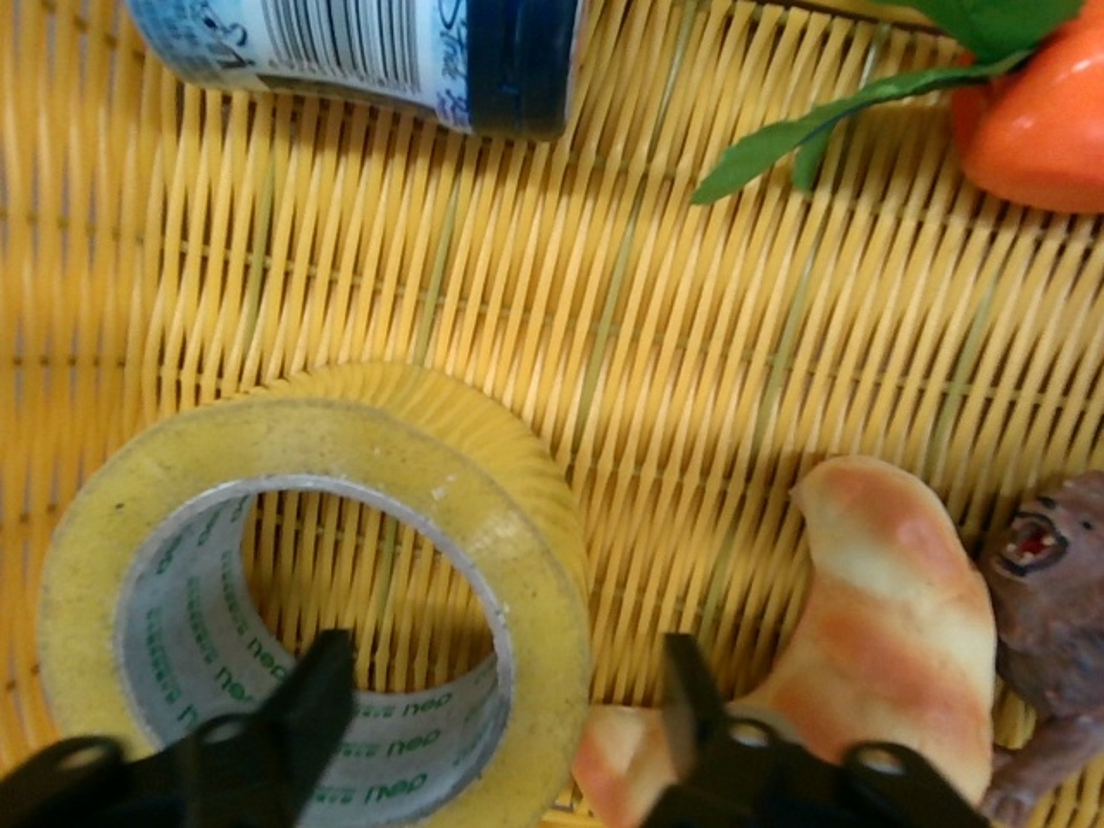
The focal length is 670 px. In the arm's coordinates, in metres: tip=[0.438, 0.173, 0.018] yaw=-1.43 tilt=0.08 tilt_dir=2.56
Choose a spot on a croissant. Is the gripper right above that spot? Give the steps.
Croissant: at (887, 604)
Where the gripper would land: (512, 659)
Offset right in the picture ≈ 0.086 m
Offset up in the picture ≈ 0.019 m
Picture right, in the arm's axes = (cos(yaw), sin(yaw)) = (cos(-1.43), sin(-1.43)) = (0.140, -0.990)
Picture up, in the arm's axes = (-sin(yaw), cos(yaw)) = (0.990, 0.140)
Move = offset right × picture right + offset up × picture up = 0.086 × (0.140, -0.990) + 0.019 × (0.990, 0.140) = (0.031, -0.082) m
Target = tip + move = (0.438, 0.173) + (0.031, -0.082) = (0.469, 0.091) m
Distance to move = √(0.031² + (-0.082)²) = 0.088 m
Lined up (within 0.02 m)? 0.088 ≥ 0.02, so no
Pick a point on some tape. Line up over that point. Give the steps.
Tape: at (518, 552)
Where the gripper would land: (512, 659)
Offset right in the picture ≈ 0.005 m
Offset up in the picture ≈ 0.041 m
Picture right, in the arm's axes = (cos(yaw), sin(yaw)) = (cos(-1.43), sin(-1.43)) = (0.140, -0.990)
Picture up, in the arm's axes = (-sin(yaw), cos(yaw)) = (0.990, 0.140)
Move = offset right × picture right + offset up × picture up = 0.005 × (0.140, -0.990) + 0.041 × (0.990, 0.140) = (0.041, 0.001) m
Target = tip + move = (0.438, 0.173) + (0.041, 0.001) = (0.479, 0.174) m
Distance to move = √(0.041² + 0.001²) = 0.041 m
Already lined up (within 0.02 m)? 0.041 ≥ 0.02, so no
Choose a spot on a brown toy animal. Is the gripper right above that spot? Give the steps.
Brown toy animal: at (1061, 585)
Where the gripper would land: (512, 659)
Offset right in the picture ≈ 0.123 m
Offset up in the picture ≈ 0.025 m
Picture right, in the arm's axes = (cos(yaw), sin(yaw)) = (cos(-1.43), sin(-1.43)) = (0.140, -0.990)
Picture up, in the arm's axes = (-sin(yaw), cos(yaw)) = (0.990, 0.140)
Move = offset right × picture right + offset up × picture up = 0.123 × (0.140, -0.990) + 0.025 × (0.990, 0.140) = (0.042, -0.118) m
Target = tip + move = (0.438, 0.173) + (0.042, -0.118) = (0.480, 0.055) m
Distance to move = √(0.042² + (-0.118)²) = 0.125 m
Lined up (within 0.02 m)? 0.125 ≥ 0.02, so no
